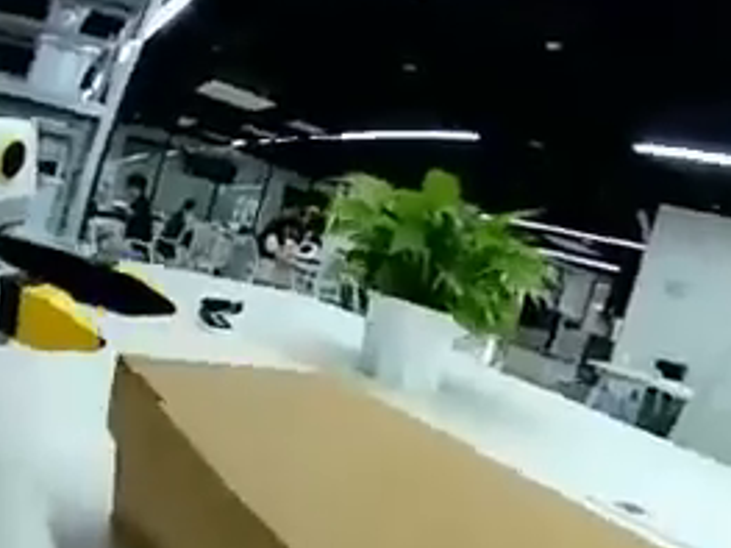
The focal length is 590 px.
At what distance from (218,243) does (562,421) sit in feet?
17.02

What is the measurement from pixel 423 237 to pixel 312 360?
261mm

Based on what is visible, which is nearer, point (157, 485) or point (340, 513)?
point (340, 513)

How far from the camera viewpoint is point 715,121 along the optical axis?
10.766 ft

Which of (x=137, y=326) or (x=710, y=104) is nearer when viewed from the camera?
(x=137, y=326)

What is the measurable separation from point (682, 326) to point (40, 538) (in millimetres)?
5231

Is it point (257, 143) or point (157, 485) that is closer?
point (157, 485)

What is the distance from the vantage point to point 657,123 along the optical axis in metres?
3.74

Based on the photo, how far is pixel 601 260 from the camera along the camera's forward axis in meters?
5.04

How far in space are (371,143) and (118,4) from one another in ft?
12.05

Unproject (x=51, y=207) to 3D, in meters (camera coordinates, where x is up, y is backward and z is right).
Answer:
(0.340, -2.226, -1.350)

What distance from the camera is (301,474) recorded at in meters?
0.20

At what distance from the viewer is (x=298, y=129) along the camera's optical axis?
569.2 centimetres

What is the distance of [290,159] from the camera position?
5.77 meters

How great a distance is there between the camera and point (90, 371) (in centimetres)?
55.3

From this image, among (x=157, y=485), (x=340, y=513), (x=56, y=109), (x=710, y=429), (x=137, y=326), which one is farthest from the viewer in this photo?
(x=56, y=109)

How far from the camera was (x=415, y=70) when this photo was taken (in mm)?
4578

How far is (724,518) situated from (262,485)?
64.7 centimetres

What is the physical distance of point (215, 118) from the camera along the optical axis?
5825 mm

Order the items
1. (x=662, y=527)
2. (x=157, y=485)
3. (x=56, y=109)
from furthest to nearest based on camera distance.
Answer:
(x=56, y=109), (x=662, y=527), (x=157, y=485)

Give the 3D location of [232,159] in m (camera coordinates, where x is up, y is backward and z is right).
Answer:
(1.202, -5.922, -1.415)

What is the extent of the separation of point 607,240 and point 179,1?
14.196 ft

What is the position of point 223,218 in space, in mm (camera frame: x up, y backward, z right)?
(596, -5846, -1455)
